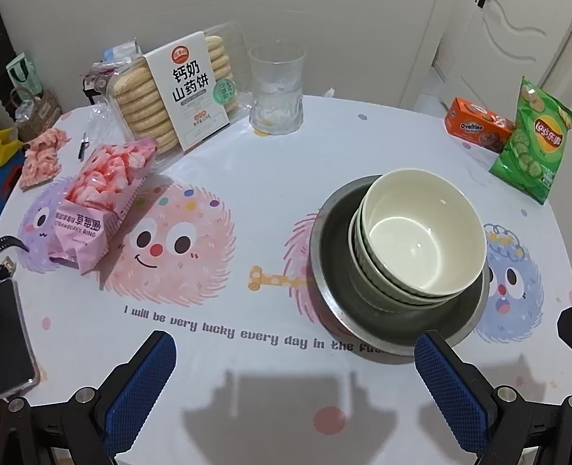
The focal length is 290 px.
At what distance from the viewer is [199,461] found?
0.197m

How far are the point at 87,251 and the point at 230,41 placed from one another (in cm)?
34.2

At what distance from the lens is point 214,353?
25.2 cm

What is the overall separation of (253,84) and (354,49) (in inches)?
28.84

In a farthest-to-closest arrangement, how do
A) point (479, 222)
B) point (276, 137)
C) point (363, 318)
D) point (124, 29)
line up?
point (124, 29), point (276, 137), point (363, 318), point (479, 222)

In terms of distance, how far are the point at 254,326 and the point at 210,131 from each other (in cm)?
27.5

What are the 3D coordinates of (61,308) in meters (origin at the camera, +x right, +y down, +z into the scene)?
(-0.271, 0.086, 0.263)

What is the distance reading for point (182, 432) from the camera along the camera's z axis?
0.691 feet

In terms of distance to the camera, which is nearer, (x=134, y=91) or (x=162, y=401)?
(x=162, y=401)

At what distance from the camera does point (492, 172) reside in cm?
38.3

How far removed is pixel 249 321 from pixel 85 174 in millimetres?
245

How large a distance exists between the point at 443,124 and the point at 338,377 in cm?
45.3

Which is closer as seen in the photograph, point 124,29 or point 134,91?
point 134,91

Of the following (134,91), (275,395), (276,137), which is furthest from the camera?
(276,137)

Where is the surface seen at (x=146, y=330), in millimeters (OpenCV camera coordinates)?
(-143, 98, 260)

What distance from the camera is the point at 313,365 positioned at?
0.249 m

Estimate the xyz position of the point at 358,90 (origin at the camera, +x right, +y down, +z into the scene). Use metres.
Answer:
(0.274, -0.557, 1.006)

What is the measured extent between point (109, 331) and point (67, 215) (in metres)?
0.136

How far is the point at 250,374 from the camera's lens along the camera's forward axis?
244 millimetres

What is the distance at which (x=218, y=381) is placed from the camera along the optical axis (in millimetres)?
239

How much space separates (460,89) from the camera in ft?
4.876

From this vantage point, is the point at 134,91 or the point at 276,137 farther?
the point at 276,137

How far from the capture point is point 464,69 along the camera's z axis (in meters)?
1.409
